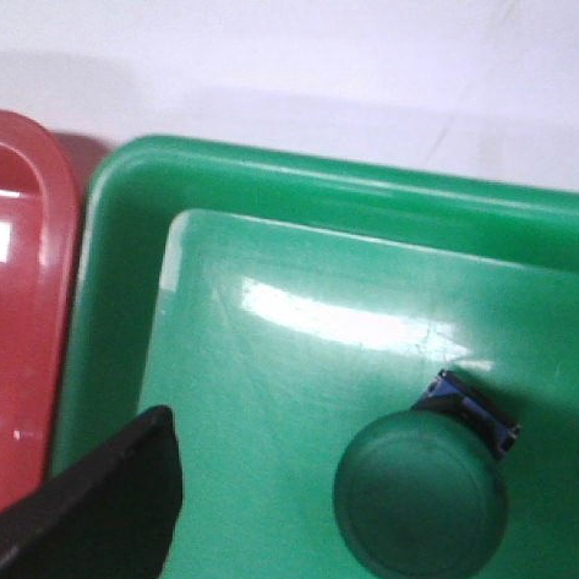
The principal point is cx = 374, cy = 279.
**Estimate the offset from the camera to the green button in mm, expressed along x right, y down, z forward.**
(10, 45, 129)

